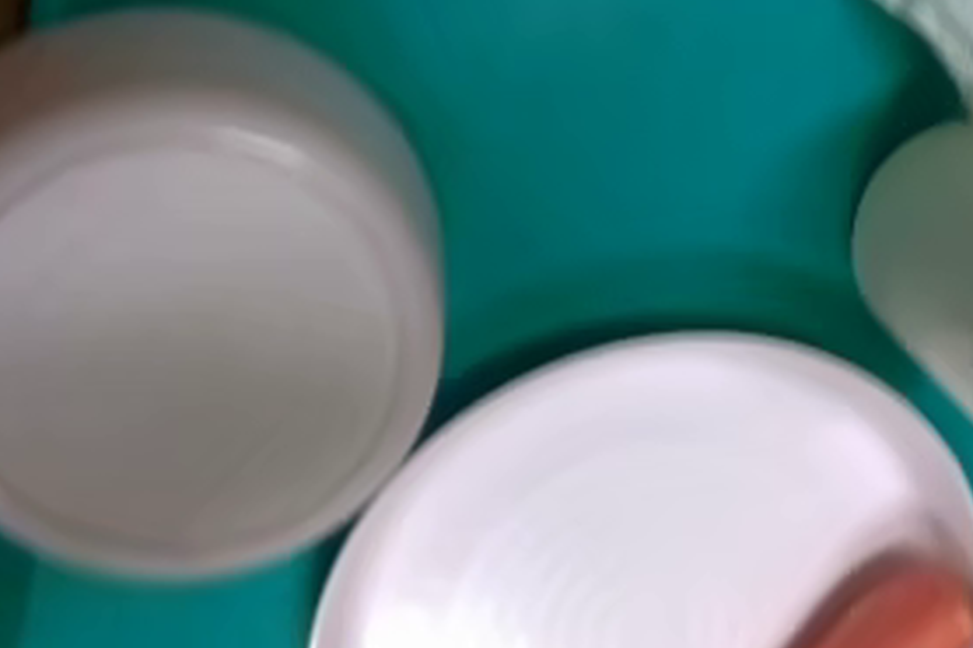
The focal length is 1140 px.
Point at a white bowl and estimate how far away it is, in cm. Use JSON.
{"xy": [155, 236], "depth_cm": 19.9}
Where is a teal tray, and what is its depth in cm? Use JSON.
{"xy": [645, 82], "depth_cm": 26.9}
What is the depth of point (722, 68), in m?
0.272
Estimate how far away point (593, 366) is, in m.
0.275
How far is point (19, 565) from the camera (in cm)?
26.8
